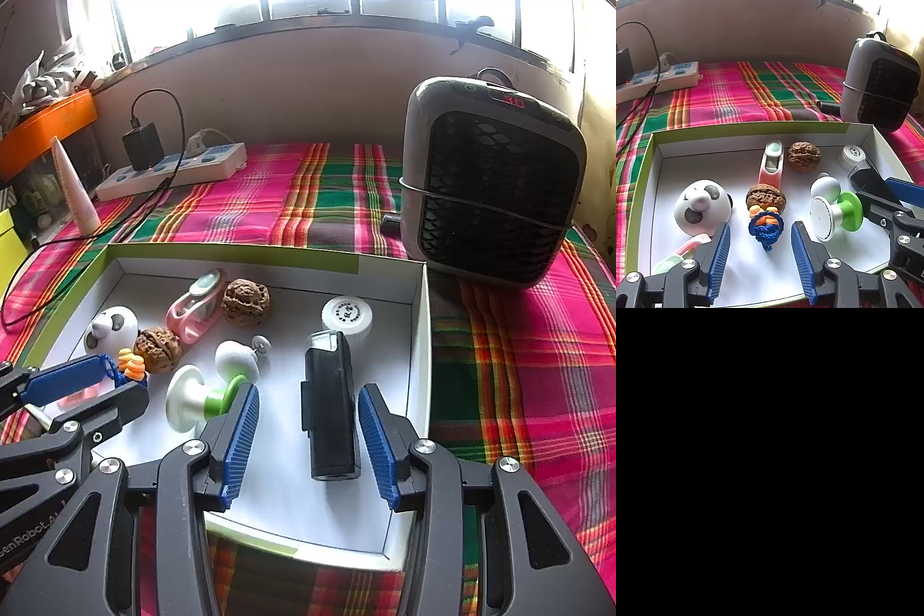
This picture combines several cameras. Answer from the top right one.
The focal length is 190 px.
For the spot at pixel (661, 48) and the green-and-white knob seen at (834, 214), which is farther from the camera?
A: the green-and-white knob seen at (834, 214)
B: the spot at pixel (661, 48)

B

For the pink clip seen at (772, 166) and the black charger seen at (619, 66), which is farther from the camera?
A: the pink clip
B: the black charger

B

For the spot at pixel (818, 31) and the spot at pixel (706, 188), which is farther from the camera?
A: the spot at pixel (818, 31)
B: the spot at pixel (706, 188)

A

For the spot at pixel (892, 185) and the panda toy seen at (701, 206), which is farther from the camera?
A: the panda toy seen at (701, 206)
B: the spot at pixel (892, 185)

B

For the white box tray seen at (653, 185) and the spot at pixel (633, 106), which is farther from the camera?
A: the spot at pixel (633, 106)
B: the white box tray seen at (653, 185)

A

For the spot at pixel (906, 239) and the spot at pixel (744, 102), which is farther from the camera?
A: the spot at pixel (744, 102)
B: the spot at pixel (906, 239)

A

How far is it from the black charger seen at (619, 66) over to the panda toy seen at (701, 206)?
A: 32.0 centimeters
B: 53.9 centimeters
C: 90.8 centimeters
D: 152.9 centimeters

A

